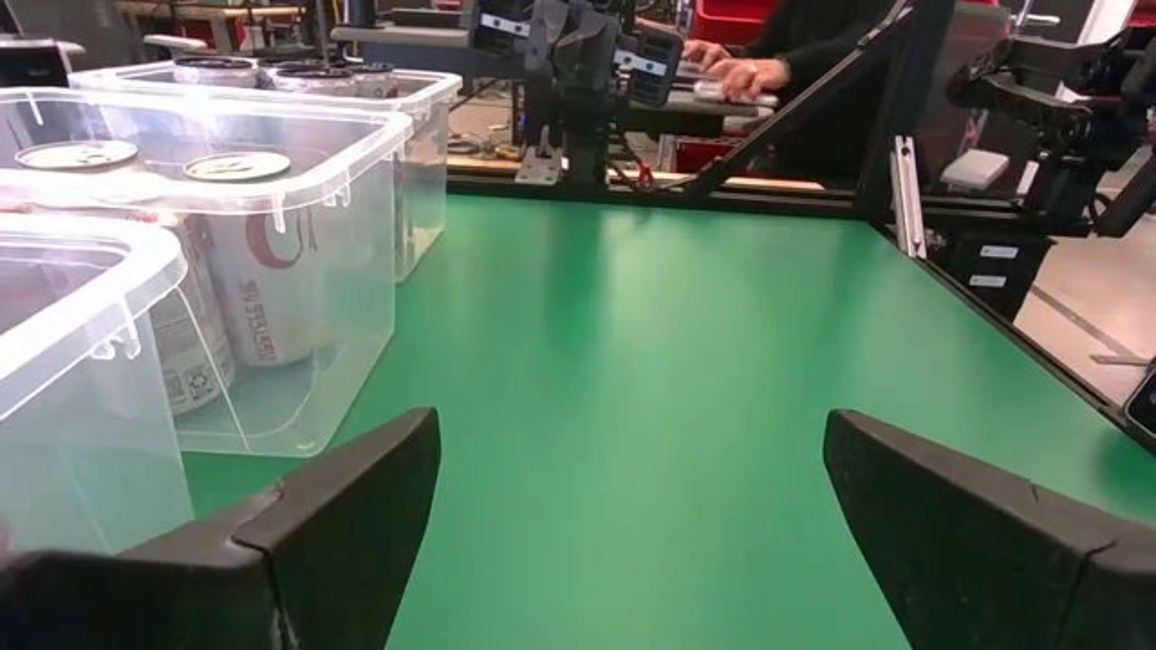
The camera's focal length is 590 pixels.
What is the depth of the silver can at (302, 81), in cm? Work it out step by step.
Actual span ≈ 5.7 cm
Opposite edges: (273, 80), (354, 83)
Apparent span = √((354 - 273)² + (83 - 80)²) = 81 px
Distance = focal length × actual span / apparent span = 590 × 5.7 / 81 = 41.5 cm
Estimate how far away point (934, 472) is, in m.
0.079
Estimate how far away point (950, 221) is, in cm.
72.5
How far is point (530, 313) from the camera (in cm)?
45.5
